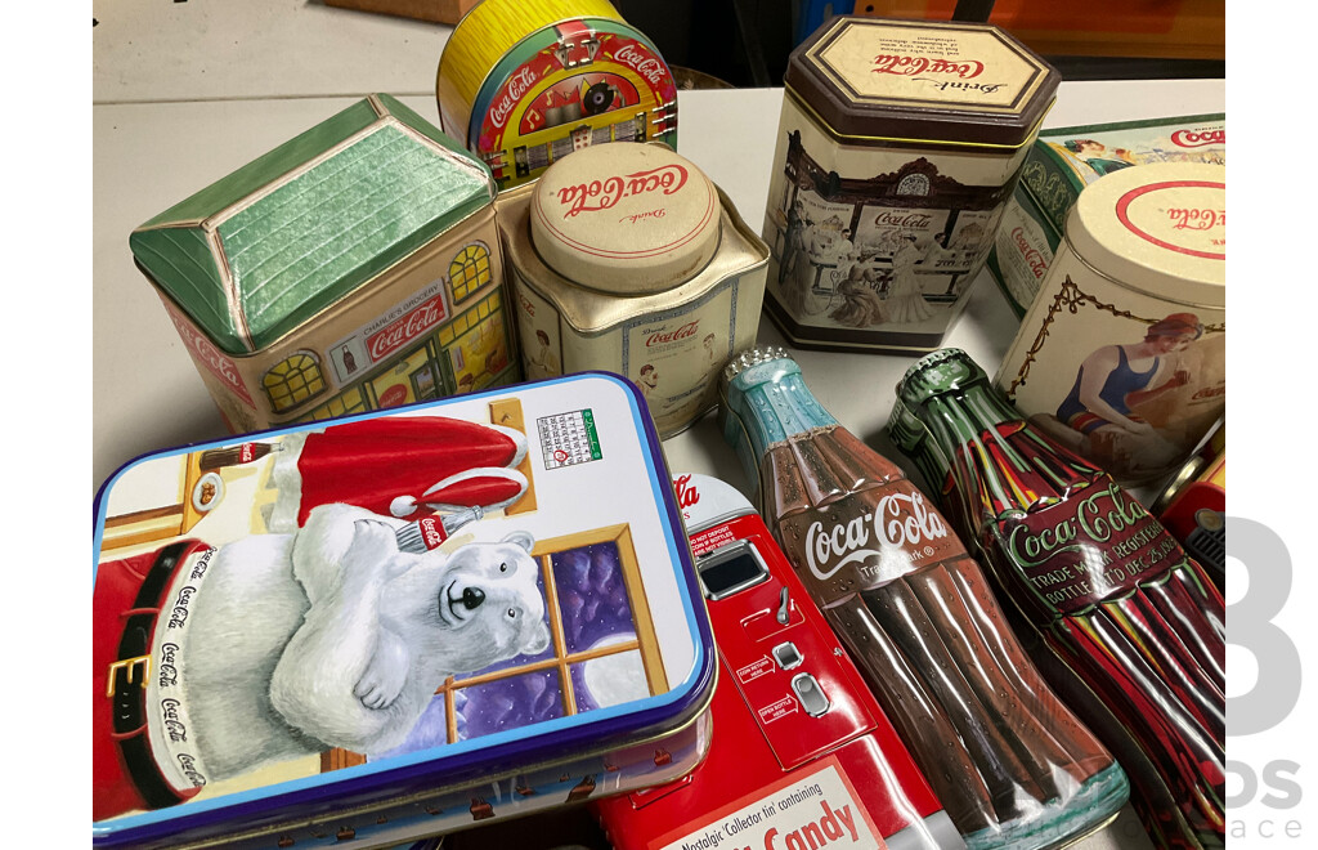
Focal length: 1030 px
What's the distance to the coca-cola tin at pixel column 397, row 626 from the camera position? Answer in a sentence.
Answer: The camera sees the coca-cola tin at pixel column 397, row 626 at a depth of 0.308 metres.
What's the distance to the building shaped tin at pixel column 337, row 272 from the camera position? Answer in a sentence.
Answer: The camera sees the building shaped tin at pixel column 337, row 272 at a depth of 0.346 metres.
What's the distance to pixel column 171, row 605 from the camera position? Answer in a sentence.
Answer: The camera sees pixel column 171, row 605 at a depth of 0.309 metres.
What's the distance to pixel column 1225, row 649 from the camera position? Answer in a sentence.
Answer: The camera sees pixel column 1225, row 649 at a depth of 0.361 metres.
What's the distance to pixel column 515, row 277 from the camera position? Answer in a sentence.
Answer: The camera sees pixel column 515, row 277 at a depth of 0.407 metres.
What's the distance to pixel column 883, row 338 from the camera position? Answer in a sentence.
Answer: The camera sees pixel column 883, row 338 at a depth of 0.490 metres.
